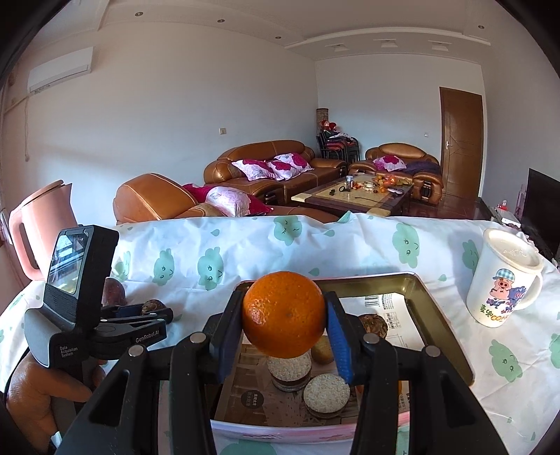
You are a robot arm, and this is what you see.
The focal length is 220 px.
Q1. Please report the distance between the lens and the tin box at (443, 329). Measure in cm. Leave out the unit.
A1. 13.8

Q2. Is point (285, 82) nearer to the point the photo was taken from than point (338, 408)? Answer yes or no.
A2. No.

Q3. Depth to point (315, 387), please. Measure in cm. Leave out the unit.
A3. 12.7

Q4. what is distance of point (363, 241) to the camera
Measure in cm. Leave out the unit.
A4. 27.3

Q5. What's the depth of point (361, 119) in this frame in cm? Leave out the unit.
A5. 358.7

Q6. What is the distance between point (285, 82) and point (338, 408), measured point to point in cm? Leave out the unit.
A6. 422.3

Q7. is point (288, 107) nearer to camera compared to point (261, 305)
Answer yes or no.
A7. No.

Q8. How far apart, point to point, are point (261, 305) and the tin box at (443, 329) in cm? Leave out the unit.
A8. 16.4

